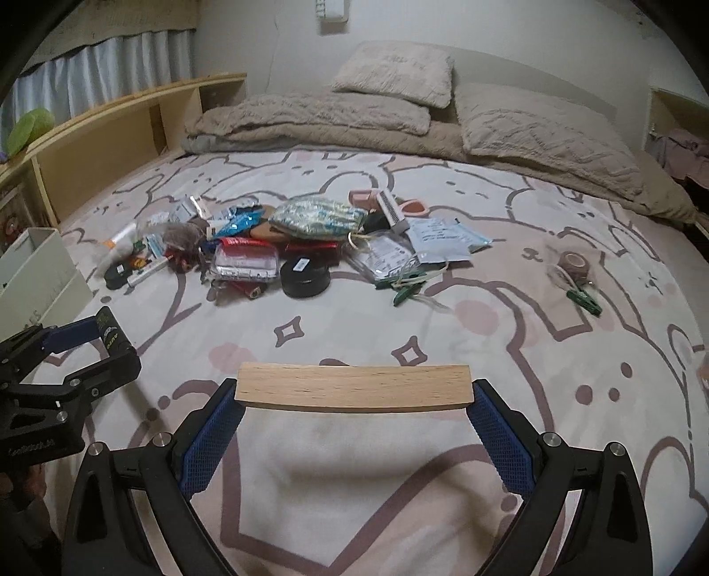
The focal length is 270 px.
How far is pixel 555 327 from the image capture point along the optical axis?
220mm

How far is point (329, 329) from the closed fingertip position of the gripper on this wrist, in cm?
10.1

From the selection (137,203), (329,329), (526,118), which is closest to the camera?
(329,329)

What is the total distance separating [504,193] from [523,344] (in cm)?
38.9

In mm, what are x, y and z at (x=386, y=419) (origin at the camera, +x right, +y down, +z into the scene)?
(19, 74, 167)

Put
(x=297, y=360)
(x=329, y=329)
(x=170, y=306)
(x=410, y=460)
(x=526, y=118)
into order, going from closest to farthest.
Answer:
(x=410, y=460) < (x=297, y=360) < (x=329, y=329) < (x=170, y=306) < (x=526, y=118)

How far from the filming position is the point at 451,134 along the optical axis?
62.4 cm

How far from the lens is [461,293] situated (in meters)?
0.258

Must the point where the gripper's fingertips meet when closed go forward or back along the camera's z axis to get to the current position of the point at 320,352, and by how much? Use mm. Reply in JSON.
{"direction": "forward", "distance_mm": 78}

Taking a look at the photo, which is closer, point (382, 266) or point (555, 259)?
point (382, 266)

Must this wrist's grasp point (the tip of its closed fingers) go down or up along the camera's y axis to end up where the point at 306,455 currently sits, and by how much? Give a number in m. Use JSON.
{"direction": "down", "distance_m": 0.056}

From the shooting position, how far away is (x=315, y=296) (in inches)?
10.11

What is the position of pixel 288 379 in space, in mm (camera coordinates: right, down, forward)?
(-27, 29, 103)

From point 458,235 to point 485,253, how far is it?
0.132 feet

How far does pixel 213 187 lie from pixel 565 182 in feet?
2.977

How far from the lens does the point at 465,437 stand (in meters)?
0.153

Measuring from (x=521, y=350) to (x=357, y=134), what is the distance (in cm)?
69.3

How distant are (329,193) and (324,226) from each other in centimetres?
19.7

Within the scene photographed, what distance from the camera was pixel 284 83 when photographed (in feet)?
2.968

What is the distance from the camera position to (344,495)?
13.0cm

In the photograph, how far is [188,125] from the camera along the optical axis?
706 mm

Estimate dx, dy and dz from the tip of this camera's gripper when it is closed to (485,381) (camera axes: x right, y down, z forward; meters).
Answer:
(0.053, -0.004, -0.025)

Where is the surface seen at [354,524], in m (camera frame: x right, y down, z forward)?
(-0.001, 0.122, 0.116)

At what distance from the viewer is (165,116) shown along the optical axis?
0.742 meters

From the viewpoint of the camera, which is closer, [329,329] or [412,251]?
[329,329]

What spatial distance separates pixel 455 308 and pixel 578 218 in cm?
43.5

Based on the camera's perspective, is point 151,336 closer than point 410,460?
No
